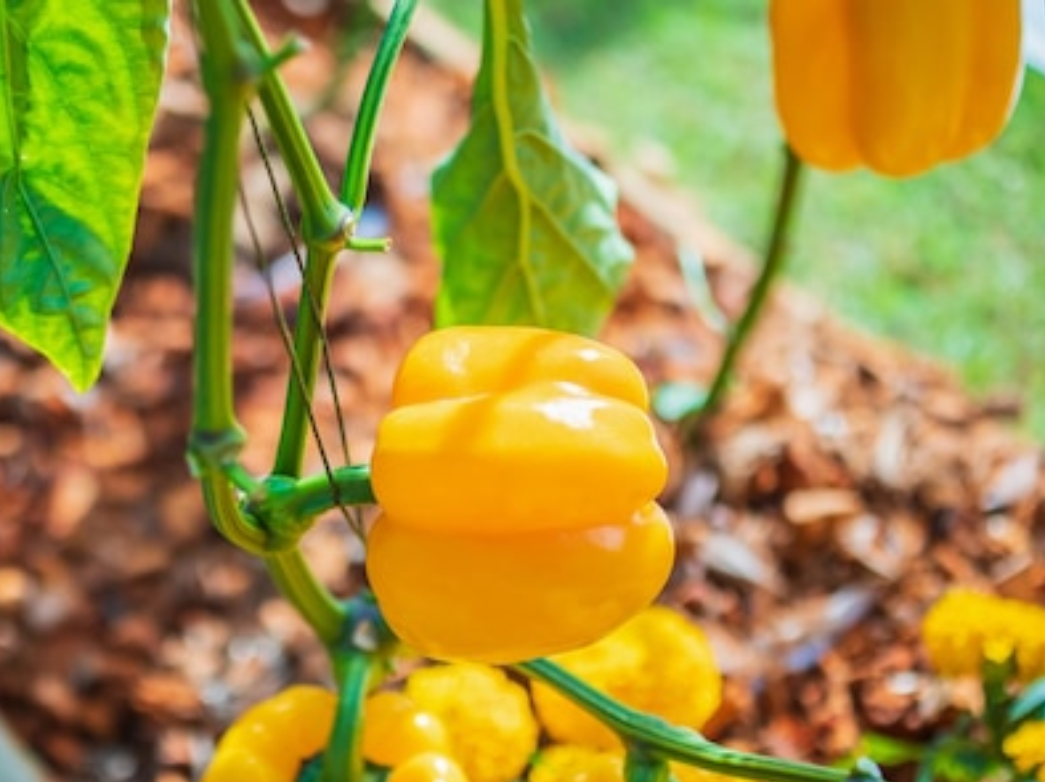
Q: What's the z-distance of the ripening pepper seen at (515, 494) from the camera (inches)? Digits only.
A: 28.0
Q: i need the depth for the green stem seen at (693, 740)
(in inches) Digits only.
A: 29.8
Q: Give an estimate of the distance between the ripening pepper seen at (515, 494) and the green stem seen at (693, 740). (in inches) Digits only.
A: 3.6
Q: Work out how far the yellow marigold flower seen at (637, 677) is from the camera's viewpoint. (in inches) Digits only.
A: 33.6
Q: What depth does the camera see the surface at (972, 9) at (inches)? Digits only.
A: 33.4
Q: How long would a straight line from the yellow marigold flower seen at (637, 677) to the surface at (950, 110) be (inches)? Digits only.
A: 7.5
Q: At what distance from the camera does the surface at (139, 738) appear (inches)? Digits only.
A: 44.6
